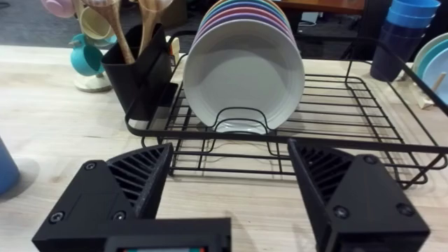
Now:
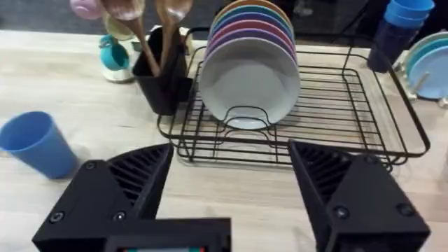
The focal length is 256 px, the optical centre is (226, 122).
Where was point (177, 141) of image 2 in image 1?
hidden
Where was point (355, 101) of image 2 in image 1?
[364, 107]
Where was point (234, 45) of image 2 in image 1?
[225, 30]
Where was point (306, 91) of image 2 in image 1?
[309, 97]
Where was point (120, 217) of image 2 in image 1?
on the gripper
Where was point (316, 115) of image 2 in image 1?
[323, 123]
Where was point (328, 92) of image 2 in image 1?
[333, 99]
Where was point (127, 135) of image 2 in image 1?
[93, 146]
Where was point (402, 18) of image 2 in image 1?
[408, 17]
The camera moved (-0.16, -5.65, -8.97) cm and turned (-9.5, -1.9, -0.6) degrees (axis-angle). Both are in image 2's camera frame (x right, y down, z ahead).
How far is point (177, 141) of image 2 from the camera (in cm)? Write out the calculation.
Match in image 1: hidden, so can't triangulate
Estimated depth ≈ 48.3 cm
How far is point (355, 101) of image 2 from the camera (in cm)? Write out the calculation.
Match in image 1: (364, 107)
Lens distortion: small
Without the rotation = (364, 107) rotated by (9.5, 1.9, 0.6) degrees = (379, 64)
Shift in y = 64 - 101 = -37 px
Pixels from centre = 64 - 122 = -58 px
Depth = (focal length · move down - pixels from centre · move ahead) / shift = (256 · (-5.65) - (-58) · (-8.97)) / (-37) = (-1446.4 - 520.26) / (-37) = -1966.66 / (-37) = 53.2 cm
